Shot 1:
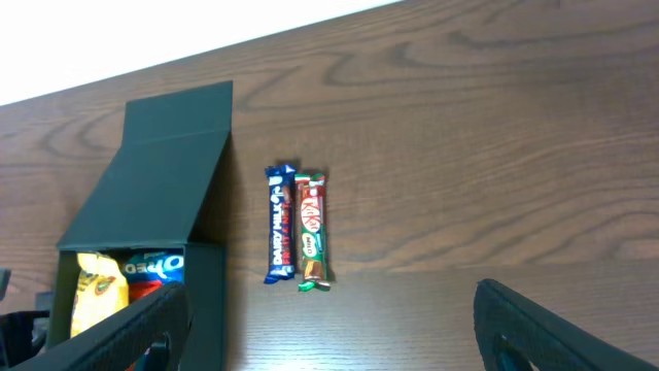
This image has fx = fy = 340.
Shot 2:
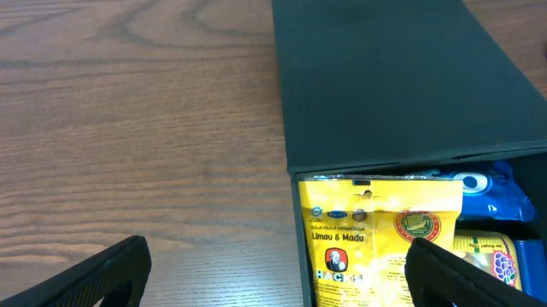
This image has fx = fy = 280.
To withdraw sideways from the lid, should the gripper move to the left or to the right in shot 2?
left

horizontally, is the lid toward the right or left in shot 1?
left

